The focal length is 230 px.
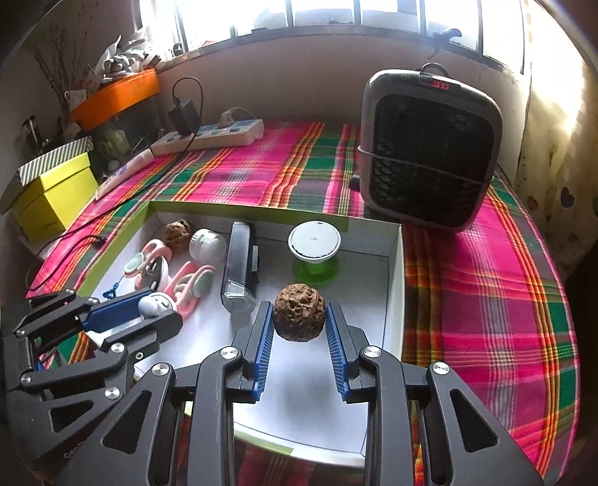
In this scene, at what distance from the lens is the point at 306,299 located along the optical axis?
111 mm

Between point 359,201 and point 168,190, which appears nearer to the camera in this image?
point 359,201

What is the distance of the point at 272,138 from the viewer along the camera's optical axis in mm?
366

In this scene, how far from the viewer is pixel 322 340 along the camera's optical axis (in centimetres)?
13.5

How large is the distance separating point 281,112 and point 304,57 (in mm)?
142

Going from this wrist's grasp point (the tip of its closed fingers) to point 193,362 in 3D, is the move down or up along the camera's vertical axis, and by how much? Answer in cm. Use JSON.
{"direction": "down", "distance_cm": 3.8}

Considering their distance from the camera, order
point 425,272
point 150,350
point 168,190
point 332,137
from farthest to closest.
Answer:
point 332,137 → point 168,190 → point 425,272 → point 150,350

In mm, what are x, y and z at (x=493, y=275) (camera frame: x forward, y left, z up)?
(149, -174, -23)

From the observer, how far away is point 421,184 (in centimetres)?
15.6

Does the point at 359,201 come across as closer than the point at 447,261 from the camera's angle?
No

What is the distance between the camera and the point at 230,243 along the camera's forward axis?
159 mm

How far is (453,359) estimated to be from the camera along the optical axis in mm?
113

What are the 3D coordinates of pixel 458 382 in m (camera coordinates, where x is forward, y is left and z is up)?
(0.055, -0.055, -0.045)

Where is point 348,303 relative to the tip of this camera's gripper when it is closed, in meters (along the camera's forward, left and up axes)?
(0.021, -0.033, 0.000)

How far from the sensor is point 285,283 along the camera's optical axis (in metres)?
0.166

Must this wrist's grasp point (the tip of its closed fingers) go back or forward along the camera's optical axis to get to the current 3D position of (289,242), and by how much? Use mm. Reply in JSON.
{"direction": "forward", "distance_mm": 20}

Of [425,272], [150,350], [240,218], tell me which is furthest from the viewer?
[240,218]

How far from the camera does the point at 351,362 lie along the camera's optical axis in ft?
0.241

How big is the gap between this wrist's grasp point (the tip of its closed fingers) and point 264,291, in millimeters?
42

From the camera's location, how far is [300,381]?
119 mm

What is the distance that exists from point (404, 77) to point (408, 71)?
11mm

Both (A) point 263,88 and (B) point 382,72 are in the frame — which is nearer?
(B) point 382,72

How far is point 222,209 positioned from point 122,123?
48.6 cm

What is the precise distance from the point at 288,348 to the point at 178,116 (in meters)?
0.441

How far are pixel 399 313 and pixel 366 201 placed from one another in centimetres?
12.0

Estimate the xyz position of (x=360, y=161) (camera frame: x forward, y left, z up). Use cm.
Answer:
(18.2, -5.4, 7.6)

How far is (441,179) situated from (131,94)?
0.610m
